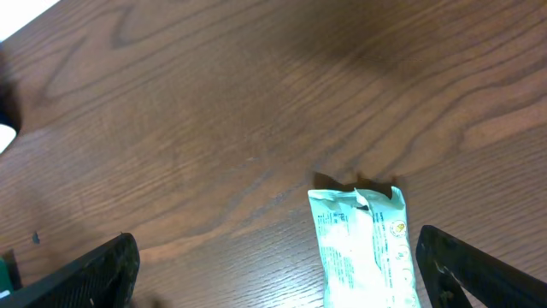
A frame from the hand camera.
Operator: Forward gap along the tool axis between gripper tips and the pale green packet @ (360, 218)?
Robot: about 106mm
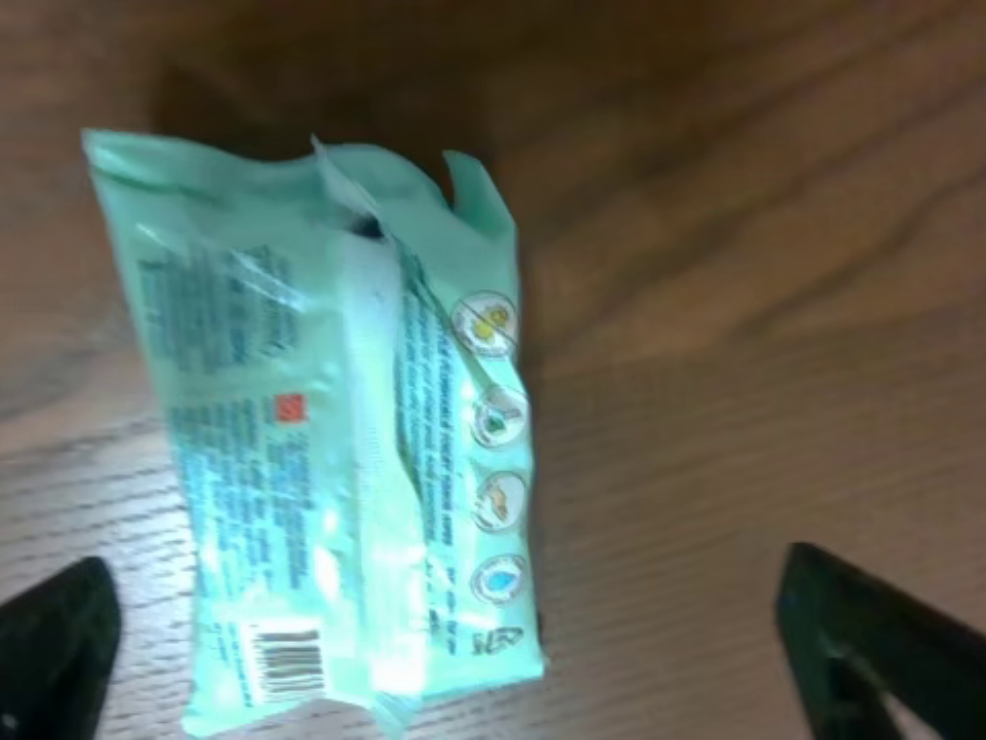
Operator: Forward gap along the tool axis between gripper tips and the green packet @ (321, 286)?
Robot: about 37mm
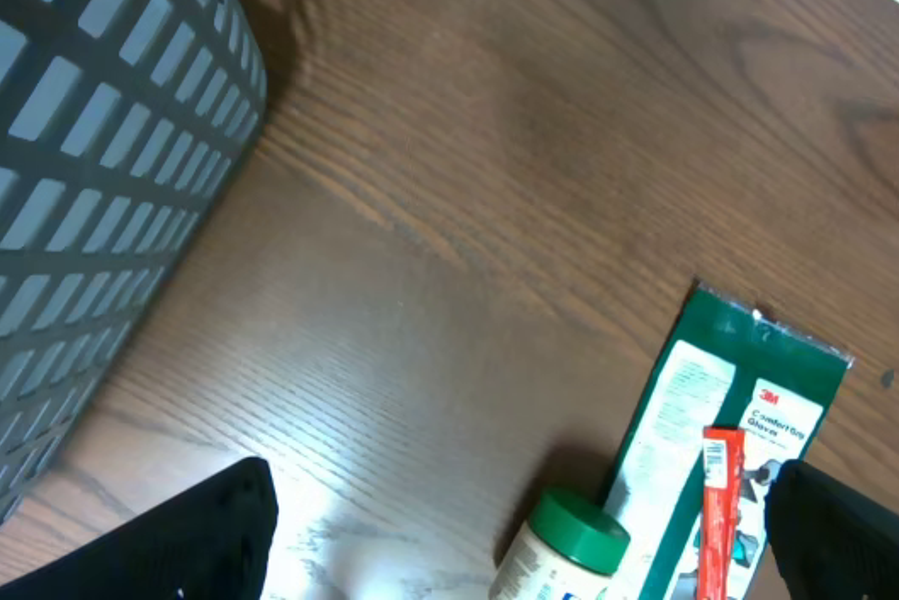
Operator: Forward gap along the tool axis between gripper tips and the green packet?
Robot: about 272mm
